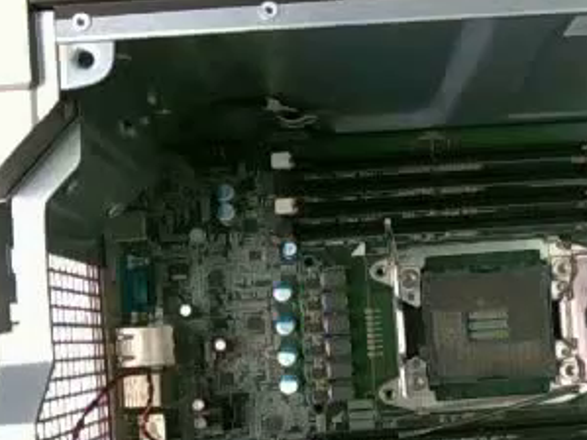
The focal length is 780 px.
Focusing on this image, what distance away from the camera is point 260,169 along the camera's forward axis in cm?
36.3

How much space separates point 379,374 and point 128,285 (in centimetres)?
11.8

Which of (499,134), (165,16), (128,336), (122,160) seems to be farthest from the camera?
(499,134)

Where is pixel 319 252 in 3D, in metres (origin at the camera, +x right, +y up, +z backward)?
(0.012, -0.015, -0.356)

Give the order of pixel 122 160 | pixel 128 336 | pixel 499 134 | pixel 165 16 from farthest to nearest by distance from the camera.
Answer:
1. pixel 499 134
2. pixel 128 336
3. pixel 122 160
4. pixel 165 16

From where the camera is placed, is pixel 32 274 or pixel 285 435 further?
pixel 285 435

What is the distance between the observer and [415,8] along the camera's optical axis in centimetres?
21.4

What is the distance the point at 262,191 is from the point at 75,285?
10.1cm

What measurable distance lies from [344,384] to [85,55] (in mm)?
186

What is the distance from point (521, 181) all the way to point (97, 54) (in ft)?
0.678

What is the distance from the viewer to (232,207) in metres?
0.359

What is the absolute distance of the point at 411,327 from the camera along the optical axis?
0.346 metres

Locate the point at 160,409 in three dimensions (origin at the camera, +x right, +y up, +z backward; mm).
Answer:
(-58, -83, -339)

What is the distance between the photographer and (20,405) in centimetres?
20.9

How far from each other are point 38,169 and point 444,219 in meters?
0.188

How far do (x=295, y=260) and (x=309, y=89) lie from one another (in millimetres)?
81

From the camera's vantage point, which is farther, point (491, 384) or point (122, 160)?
point (491, 384)

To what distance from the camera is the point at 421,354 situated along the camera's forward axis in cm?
34.3

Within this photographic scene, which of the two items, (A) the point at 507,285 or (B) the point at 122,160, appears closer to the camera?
(B) the point at 122,160

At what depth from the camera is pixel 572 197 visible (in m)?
0.349

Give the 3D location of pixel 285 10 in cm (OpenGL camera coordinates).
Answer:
(-0.1, 5.5, -21.6)

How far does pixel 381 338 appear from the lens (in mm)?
348

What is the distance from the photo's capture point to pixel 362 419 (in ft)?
1.125
